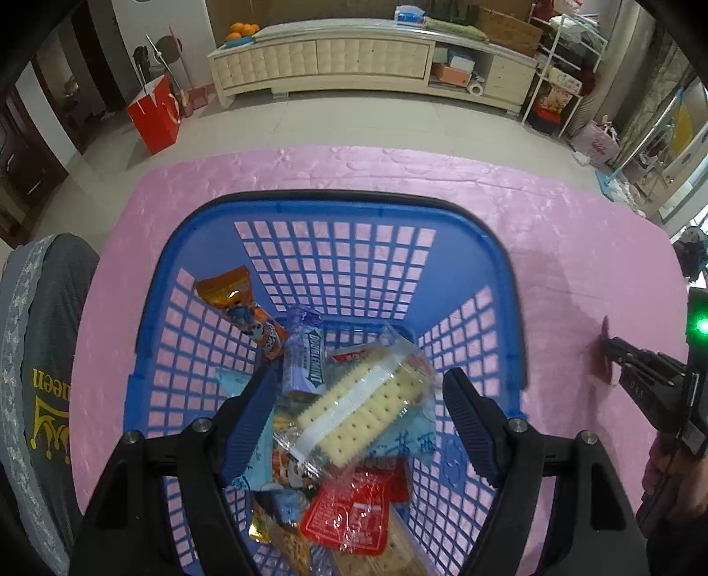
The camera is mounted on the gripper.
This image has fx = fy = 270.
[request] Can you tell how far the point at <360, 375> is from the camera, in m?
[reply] Seen from the camera, the point at <360, 375> lies at a depth of 0.162 m.
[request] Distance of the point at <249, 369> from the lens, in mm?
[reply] The z-distance from the camera to the point at <249, 369> is 203 mm.
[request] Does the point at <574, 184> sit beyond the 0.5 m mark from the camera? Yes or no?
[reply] Yes
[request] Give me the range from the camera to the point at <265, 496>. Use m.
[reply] Seen from the camera, the point at <265, 496> lies at a depth of 0.141 m.
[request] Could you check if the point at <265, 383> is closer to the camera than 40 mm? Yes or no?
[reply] No
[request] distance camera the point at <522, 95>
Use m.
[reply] In this image, the depth of the point at <522, 95> is roughly 0.990 m.
